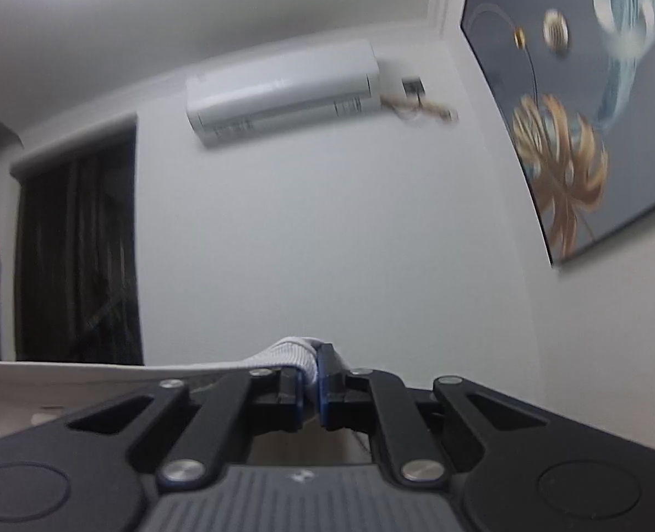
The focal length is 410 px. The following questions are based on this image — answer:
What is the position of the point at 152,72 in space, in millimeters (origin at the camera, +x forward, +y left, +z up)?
(1728, 855, 954)

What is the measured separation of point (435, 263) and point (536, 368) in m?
0.582

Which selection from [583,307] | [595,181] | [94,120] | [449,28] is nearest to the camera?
[595,181]

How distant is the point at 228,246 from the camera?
162.8 cm

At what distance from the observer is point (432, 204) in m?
1.592

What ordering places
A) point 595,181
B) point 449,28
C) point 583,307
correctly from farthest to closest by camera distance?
point 449,28
point 583,307
point 595,181

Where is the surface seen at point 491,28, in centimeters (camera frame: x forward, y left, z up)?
(117.0, -58.4, 81.6)

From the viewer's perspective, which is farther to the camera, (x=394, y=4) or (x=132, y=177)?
(x=132, y=177)

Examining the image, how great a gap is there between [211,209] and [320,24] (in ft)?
3.297

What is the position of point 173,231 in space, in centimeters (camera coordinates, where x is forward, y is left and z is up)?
(166.8, 65.8, 14.6)

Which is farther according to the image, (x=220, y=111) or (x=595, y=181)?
(x=220, y=111)

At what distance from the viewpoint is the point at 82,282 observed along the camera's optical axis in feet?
5.856

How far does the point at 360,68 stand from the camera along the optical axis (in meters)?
1.536

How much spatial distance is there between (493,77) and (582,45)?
1.949 ft

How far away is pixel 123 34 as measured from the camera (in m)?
1.430

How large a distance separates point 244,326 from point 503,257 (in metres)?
1.050

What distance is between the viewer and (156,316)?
160.2 centimetres

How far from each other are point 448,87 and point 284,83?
2.475 feet

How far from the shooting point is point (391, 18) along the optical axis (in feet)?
5.586

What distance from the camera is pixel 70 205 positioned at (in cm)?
188.2

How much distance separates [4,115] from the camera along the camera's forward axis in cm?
160.4

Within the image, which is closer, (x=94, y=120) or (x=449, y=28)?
(x=449, y=28)

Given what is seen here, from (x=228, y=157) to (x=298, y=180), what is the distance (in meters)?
0.341
